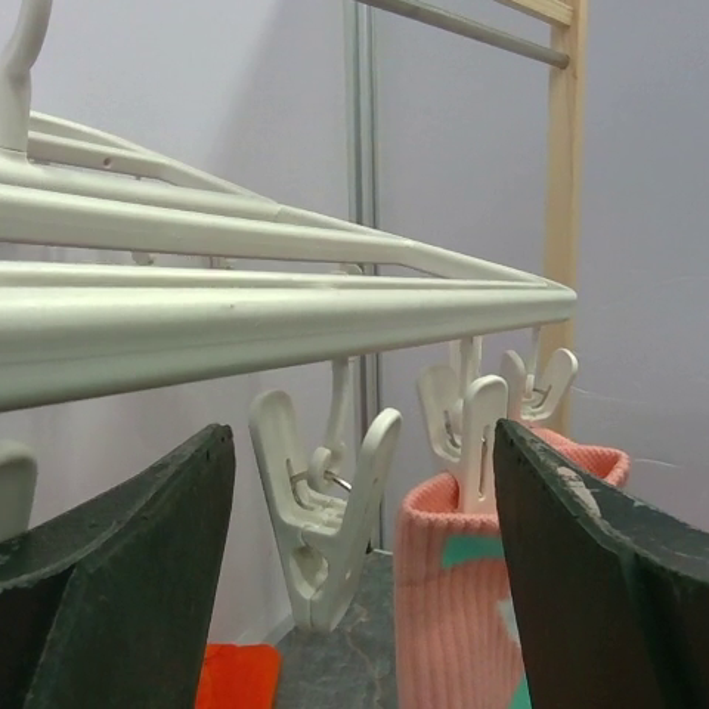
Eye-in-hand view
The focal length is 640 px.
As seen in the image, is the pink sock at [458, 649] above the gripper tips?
No.
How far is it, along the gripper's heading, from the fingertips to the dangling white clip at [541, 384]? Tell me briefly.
Roughly 75mm.
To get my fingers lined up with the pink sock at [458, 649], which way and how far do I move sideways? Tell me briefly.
Probably 29mm to the right.
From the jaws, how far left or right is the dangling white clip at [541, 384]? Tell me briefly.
Estimate: 72mm to the right.
